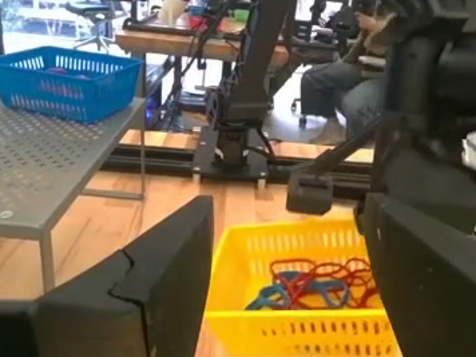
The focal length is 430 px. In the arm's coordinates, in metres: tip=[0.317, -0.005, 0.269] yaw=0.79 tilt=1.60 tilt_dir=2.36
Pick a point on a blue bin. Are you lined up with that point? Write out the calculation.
Blue bin: at (60, 82)
Spot straight below the gripper: below the image
Error right in the image ~ -0.216 m
Error up in the image ~ 0.364 m
Image right, in the arm's axes = (cos(yaw), sin(yaw)) = (cos(0.79), sin(0.79)) = (0.704, 0.710)
Image up, in the arm's axes = (-sin(yaw), cos(yaw)) = (-0.710, 0.704)
Move = error right * image right + error up * image up = -0.216 * (0.704, 0.710) + 0.364 * (-0.710, 0.704) = (-0.411, 0.103) m
New position = tip + move = (0.317, -0.005) + (-0.411, 0.103) = (-0.094, 0.098) m
Distance to move = sqrt((-0.411)**2 + 0.103**2) = 0.424 m
Lined up (within 0.02 m)? 0.424 >= 0.02, so no
